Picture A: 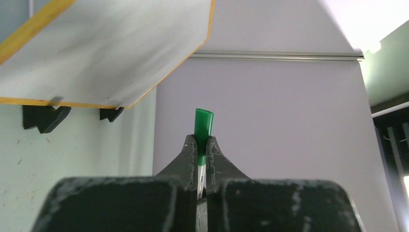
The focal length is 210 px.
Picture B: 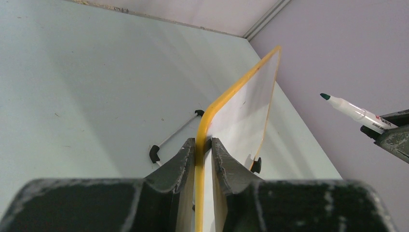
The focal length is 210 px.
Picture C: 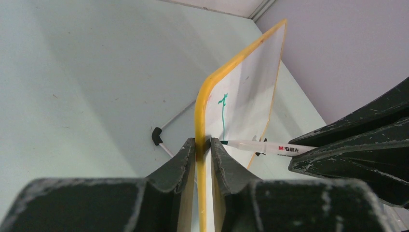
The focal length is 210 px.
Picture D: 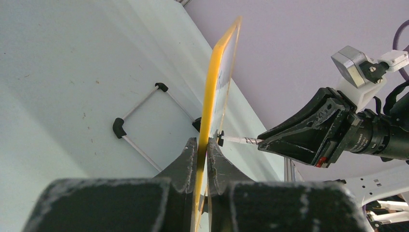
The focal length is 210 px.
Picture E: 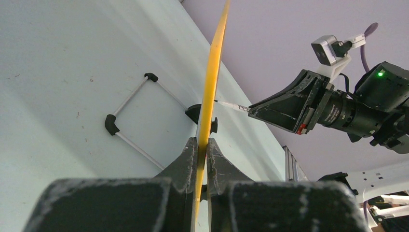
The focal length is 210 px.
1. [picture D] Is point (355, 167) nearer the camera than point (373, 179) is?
no
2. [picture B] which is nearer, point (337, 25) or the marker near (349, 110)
the marker near (349, 110)
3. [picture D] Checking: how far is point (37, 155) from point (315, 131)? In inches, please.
12.5 inches
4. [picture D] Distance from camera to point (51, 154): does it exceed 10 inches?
no
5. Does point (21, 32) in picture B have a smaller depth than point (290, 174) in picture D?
yes
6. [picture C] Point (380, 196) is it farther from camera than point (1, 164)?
no
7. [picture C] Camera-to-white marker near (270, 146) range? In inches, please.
6.3 inches
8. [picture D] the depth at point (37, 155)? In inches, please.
6.9 inches
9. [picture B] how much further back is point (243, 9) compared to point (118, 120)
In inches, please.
15.6 inches
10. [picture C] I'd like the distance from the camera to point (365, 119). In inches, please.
5.5 inches
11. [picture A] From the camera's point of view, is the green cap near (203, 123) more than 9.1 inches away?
no
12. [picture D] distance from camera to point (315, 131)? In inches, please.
11.4 inches
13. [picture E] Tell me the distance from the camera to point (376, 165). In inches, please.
30.0 inches
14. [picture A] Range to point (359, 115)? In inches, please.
34.5 inches
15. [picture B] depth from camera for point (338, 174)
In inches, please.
27.9 inches
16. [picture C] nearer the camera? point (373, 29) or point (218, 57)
point (218, 57)
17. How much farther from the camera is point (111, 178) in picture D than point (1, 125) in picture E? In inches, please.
1.9 inches
